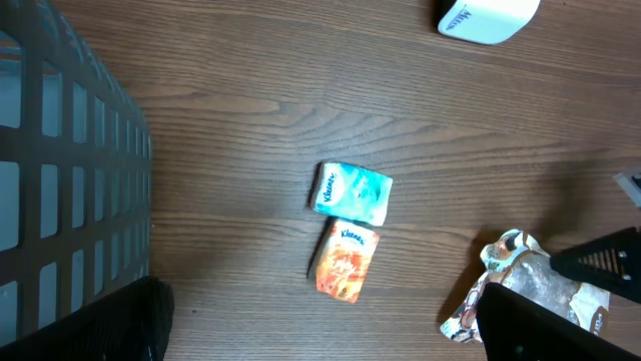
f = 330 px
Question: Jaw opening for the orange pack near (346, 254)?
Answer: 5.3 cm

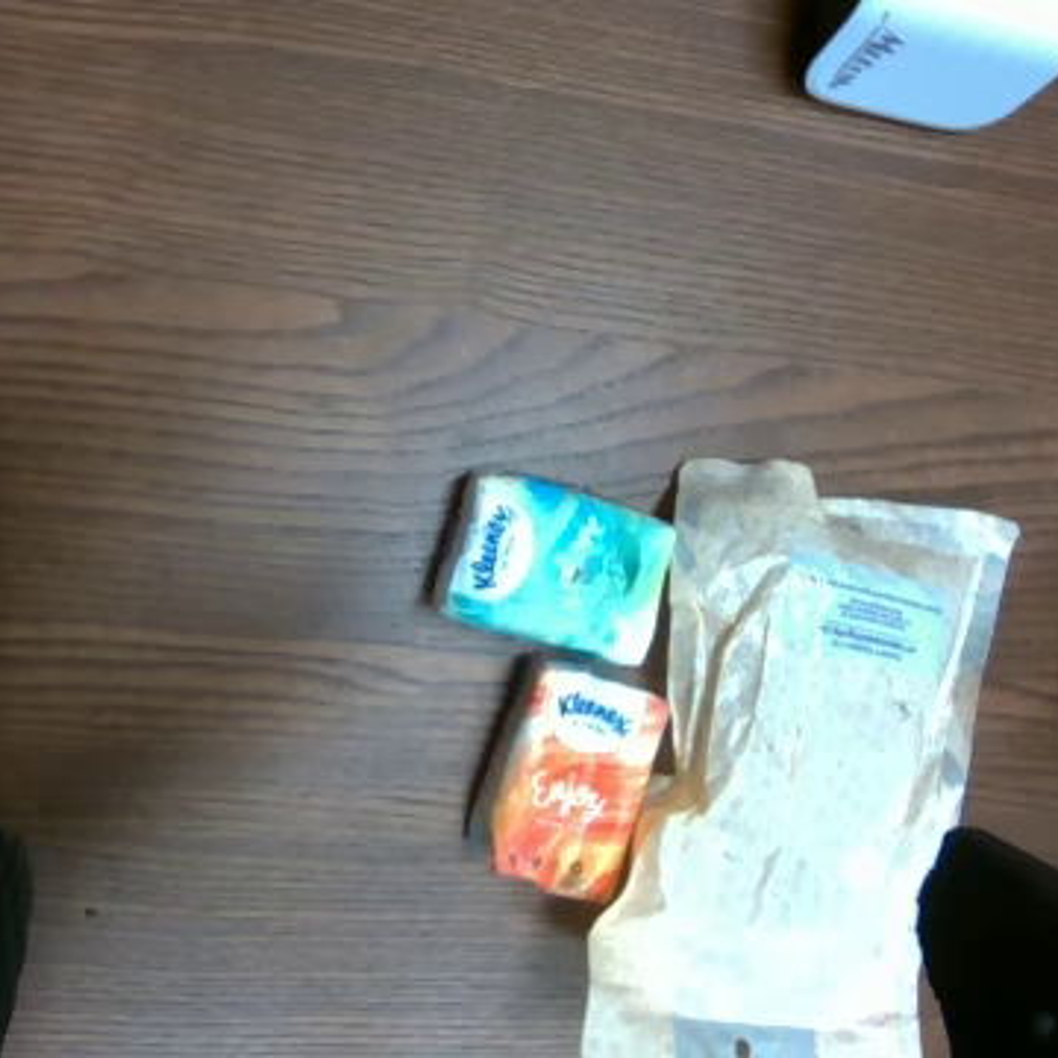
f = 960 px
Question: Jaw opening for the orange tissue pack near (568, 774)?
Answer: 5.4 cm

